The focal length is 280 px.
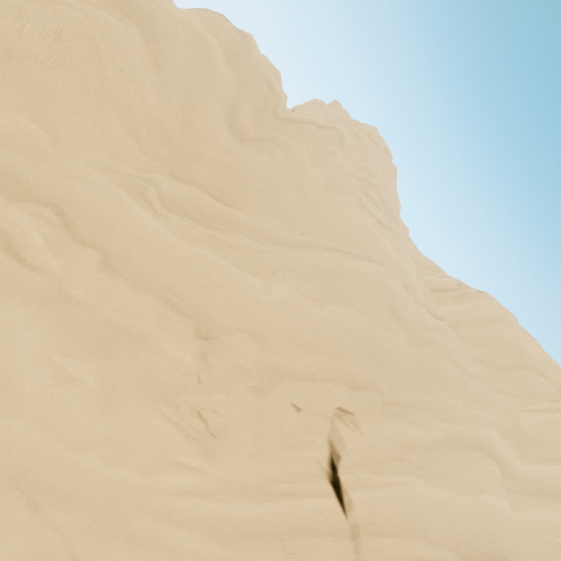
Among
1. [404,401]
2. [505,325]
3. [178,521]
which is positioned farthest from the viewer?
[505,325]

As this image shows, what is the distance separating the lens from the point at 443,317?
1041 cm

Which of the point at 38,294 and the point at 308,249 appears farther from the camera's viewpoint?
the point at 308,249

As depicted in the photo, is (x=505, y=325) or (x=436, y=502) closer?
(x=436, y=502)

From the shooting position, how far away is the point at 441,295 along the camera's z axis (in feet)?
39.2

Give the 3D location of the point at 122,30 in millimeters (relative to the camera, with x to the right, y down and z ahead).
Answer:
(-3525, -5576, 6250)

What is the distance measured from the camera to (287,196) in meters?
8.72

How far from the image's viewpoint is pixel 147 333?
20.6 ft

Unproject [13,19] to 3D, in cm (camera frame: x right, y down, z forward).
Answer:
(-535, -522, 562)

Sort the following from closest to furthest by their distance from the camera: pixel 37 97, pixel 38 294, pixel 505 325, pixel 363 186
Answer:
pixel 38 294, pixel 37 97, pixel 505 325, pixel 363 186

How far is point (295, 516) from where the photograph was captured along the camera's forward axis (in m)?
7.38

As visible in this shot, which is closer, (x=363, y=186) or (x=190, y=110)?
(x=190, y=110)

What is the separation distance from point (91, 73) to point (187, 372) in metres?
7.29

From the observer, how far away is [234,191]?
8.16 metres

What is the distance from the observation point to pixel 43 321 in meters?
5.45

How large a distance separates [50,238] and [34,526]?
5.49m

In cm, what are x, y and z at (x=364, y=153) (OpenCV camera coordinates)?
(485, -734, 1627)

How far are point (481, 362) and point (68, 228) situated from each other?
509 inches

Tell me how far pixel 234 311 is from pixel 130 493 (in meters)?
4.88

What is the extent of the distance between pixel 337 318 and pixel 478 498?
594 centimetres

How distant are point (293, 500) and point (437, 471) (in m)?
4.01

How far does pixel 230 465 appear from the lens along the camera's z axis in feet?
25.3

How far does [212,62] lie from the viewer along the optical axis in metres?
7.14
